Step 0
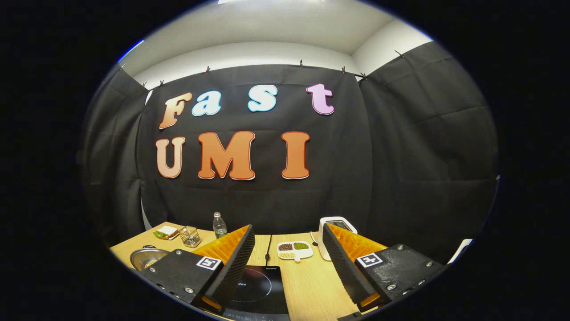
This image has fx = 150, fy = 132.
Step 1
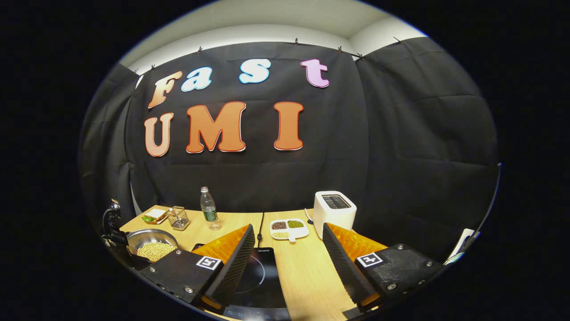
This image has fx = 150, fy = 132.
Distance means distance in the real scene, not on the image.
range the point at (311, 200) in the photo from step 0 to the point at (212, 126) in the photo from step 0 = 30.3 inches
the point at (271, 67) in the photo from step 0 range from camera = 32.3 inches
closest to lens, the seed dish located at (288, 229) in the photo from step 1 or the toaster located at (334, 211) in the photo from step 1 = The toaster
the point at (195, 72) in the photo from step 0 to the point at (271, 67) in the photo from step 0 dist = 29.7 inches
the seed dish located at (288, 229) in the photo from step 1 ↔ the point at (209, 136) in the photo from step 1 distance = 25.3 inches
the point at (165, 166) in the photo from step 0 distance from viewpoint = 27.9 inches
